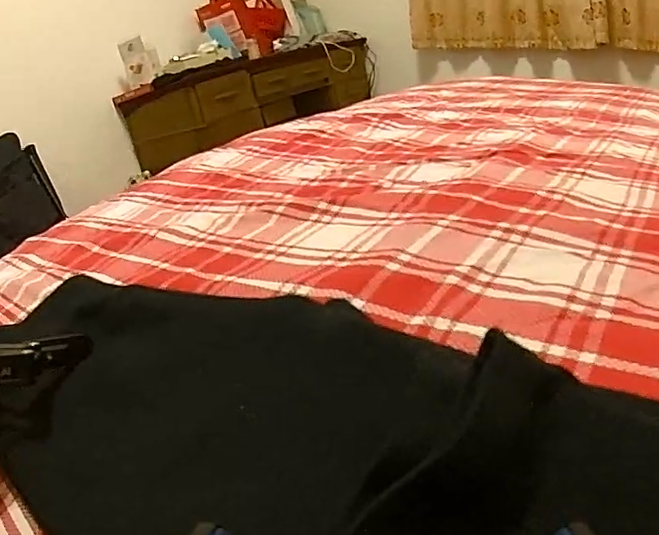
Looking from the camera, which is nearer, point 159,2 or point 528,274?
point 528,274

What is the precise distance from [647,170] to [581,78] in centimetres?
188.2

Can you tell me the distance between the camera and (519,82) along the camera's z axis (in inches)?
47.29

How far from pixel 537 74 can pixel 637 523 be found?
7.727 ft

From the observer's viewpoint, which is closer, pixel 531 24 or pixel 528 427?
pixel 528 427

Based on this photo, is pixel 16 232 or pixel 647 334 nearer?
pixel 647 334

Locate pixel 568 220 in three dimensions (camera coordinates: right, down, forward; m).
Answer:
(0.168, -0.041, 0.332)

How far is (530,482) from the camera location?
13.4 centimetres

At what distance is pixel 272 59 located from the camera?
2087mm

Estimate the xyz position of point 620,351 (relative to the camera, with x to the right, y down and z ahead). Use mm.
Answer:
(129, 32, 195)

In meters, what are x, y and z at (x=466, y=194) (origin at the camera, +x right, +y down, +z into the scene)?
(0.111, -0.064, 0.405)

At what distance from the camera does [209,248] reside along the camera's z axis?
41.5 centimetres

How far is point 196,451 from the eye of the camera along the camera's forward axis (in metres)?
0.188

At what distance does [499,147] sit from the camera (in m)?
0.542

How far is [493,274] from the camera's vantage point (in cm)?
28.0

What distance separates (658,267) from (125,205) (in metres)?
0.563

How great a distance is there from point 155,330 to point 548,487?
0.223 m

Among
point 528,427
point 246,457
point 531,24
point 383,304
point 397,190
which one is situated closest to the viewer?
point 528,427

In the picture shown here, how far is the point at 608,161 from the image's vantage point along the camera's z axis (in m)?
0.463

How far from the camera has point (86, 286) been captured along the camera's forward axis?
1.136 ft

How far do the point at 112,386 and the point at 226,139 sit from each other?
184.0 centimetres

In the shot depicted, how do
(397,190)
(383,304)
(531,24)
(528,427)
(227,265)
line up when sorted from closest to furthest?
(528,427)
(383,304)
(227,265)
(397,190)
(531,24)

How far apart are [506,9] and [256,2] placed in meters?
1.189
